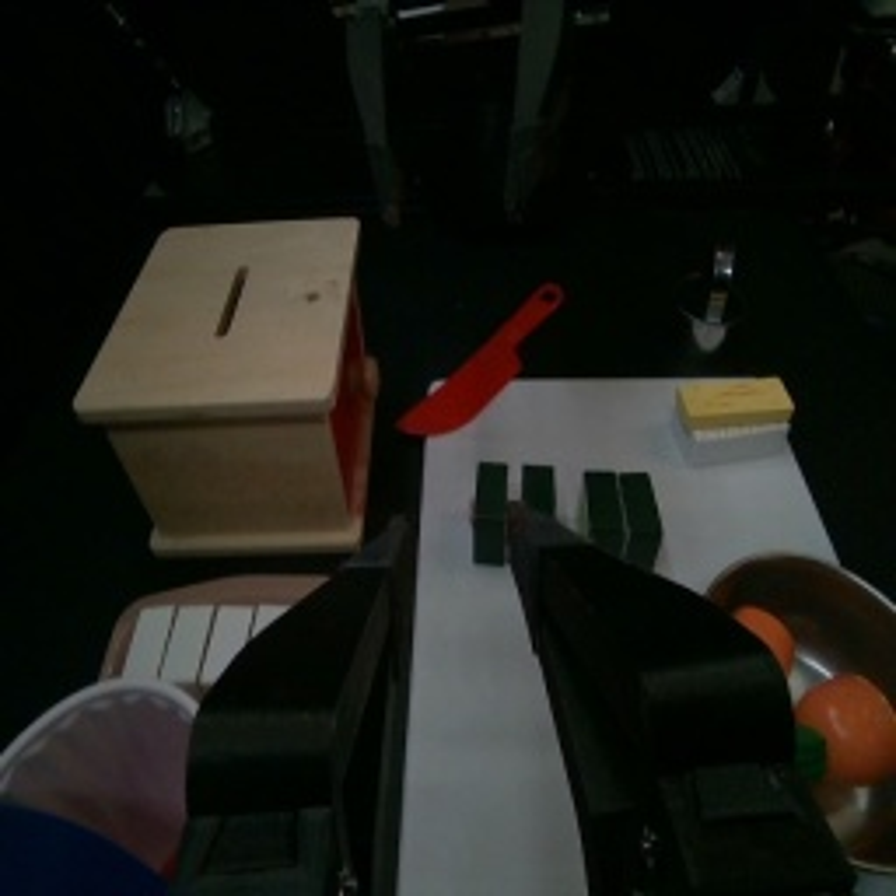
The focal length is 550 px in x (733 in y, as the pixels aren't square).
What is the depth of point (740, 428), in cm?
38.4
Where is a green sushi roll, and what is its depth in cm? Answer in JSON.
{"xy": [540, 488], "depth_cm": 34.3}
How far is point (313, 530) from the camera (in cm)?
37.0
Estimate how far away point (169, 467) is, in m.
0.341
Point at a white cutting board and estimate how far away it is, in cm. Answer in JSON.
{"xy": [488, 673], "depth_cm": 31.9}
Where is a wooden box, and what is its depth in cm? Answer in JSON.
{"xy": [239, 334], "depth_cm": 34.3}
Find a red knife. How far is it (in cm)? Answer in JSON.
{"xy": [481, 358], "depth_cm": 46.6}
